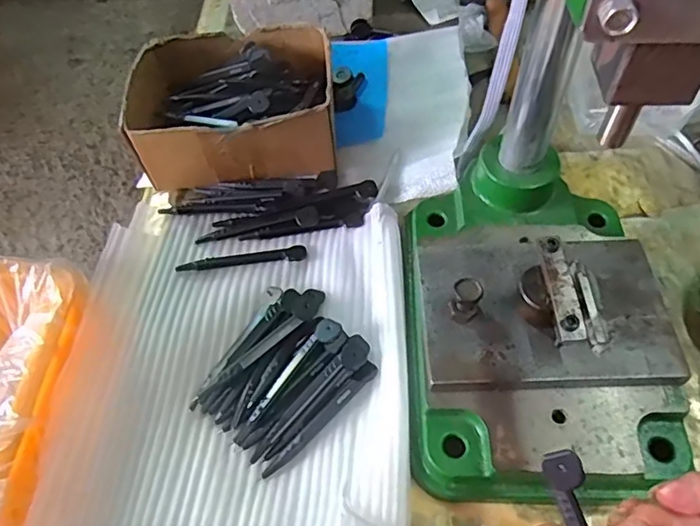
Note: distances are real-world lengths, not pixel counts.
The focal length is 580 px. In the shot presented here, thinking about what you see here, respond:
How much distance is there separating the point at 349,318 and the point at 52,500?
8.34 inches

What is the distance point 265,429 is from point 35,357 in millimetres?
151

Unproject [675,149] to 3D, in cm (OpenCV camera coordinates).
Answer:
(28.1, -9.8, 49.7)

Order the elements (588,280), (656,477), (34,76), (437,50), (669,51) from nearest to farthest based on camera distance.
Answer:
(669,51) → (656,477) → (588,280) → (437,50) → (34,76)

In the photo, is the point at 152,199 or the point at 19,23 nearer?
the point at 152,199

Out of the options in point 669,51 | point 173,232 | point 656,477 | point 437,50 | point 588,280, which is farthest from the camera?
point 437,50

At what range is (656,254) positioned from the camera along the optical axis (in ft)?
1.452

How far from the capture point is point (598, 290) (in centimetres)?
36.3

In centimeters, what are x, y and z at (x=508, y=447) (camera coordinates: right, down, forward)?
(8.9, 10.4, 32.3)

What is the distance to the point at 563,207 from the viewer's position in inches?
17.04

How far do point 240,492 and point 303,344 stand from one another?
9.9 centimetres

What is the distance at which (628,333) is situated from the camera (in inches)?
13.65

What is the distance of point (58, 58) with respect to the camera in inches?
56.45

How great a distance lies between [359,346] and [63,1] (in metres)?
1.609

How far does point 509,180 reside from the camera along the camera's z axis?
41.2 centimetres

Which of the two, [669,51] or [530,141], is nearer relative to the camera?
[669,51]

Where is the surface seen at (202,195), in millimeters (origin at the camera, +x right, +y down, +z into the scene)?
(-125, -57, 486)

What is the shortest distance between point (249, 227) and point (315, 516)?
227 millimetres

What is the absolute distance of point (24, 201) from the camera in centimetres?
119.8

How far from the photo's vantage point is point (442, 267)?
1.240 ft

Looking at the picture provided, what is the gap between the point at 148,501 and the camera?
13.49 inches

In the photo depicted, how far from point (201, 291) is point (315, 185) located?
0.126 metres

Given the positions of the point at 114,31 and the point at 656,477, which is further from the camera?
the point at 114,31
